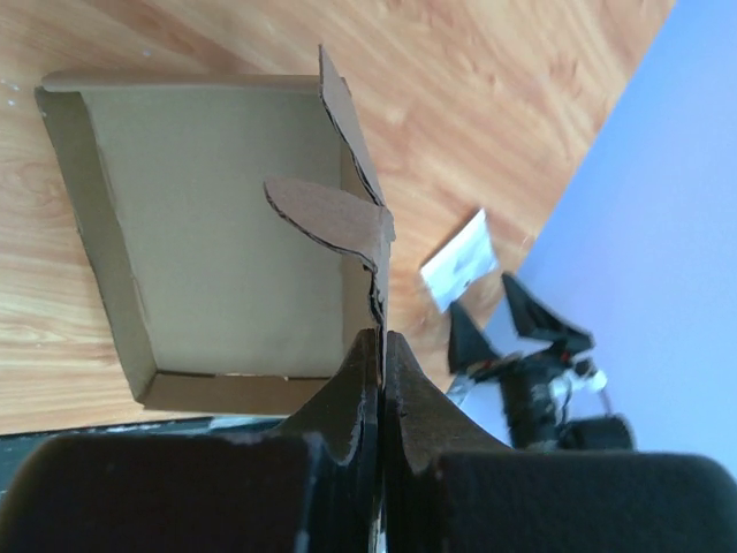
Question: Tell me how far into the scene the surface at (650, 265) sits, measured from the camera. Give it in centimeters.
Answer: 63.0 centimeters

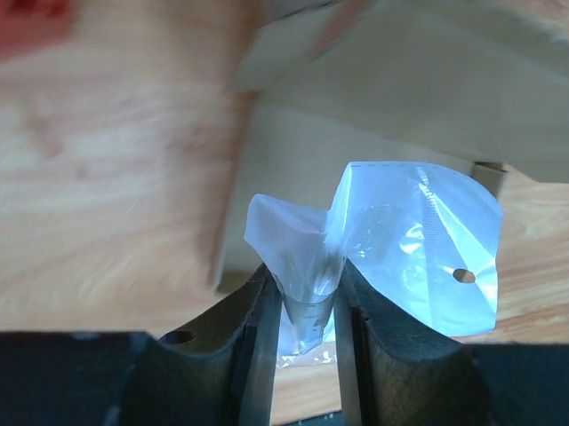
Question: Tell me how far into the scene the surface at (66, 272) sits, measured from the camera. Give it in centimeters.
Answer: 27.6 centimeters

